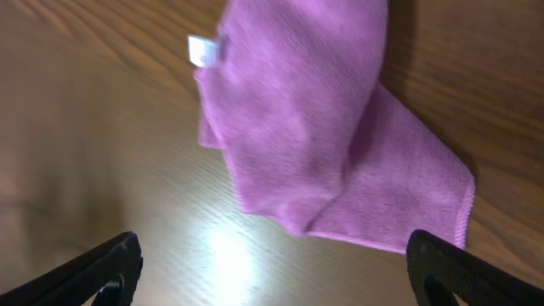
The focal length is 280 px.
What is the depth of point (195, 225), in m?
0.242
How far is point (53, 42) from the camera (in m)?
0.294
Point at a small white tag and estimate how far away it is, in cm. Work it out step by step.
Pixel: (202, 47)
Endpoints: (203, 37), (203, 66)
Span in pixels = 66 - 37 = 29 px
Physical span ~ 2.6 cm
Distance = focal length * physical span / span in pixels = 280 * 2.6 / 29 = 25.1 cm
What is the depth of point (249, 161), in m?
0.215
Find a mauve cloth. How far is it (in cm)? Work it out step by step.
Pixel: (342, 169)
Endpoints: (201, 126), (424, 126)
Span in pixels = 424 - 201 = 223 px
Physical span ~ 17.4 cm
Distance = focal length * physical span / span in pixels = 280 * 17.4 / 223 = 21.8 cm
